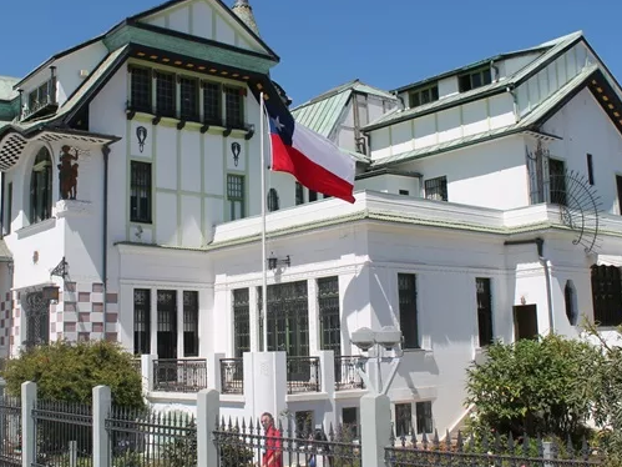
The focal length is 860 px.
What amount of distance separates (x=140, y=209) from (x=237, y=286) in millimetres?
3802

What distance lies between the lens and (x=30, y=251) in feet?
84.7

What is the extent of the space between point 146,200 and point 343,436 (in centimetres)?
1769

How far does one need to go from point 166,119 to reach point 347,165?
758 centimetres

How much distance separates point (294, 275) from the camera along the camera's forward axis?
79.2 feet

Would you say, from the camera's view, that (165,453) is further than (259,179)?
No

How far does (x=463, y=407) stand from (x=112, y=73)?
13.8 m

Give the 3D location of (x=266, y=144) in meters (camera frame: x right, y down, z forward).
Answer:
(-1.54, -3.06, 29.32)

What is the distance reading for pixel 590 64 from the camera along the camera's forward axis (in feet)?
108

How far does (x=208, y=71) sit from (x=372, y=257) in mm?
9279

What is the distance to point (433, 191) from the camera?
103 feet

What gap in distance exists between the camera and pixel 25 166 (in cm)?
2675

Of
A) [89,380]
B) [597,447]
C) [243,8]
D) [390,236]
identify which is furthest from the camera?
[243,8]

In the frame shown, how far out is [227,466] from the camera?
11.1 metres

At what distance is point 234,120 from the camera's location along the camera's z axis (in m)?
28.5

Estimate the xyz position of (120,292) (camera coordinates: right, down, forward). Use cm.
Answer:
(-559, 174, 2484)

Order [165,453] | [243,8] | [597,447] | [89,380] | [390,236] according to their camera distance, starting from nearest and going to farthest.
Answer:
[597,447] < [165,453] < [89,380] < [390,236] < [243,8]

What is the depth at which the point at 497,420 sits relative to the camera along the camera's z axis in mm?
20641

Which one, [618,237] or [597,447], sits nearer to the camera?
[597,447]

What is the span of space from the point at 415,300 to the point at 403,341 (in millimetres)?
1212

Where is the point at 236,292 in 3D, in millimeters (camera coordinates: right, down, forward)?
(-2308, 1822, 26346)

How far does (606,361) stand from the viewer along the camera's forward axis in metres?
6.17

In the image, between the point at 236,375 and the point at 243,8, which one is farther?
the point at 243,8
